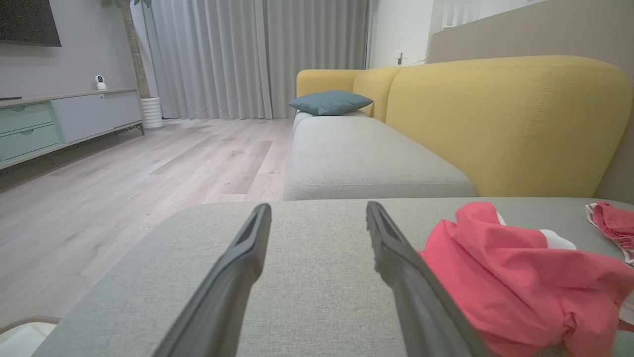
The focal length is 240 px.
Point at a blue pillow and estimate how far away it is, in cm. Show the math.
Location: (329, 101)
Opposite edges: (288, 104), (373, 102)
Size in pixels = √((373 - 288)² + (104 - 102)²) = 85 px
Actual size ≈ 66.0 cm
Depth = focal length × actual size / size in pixels = 240 × 66.0 / 85 = 186.4 cm
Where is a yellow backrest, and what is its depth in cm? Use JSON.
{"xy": [504, 119], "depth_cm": 63.8}
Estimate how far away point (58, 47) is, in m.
1.904
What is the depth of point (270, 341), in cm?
23.0
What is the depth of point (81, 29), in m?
2.169
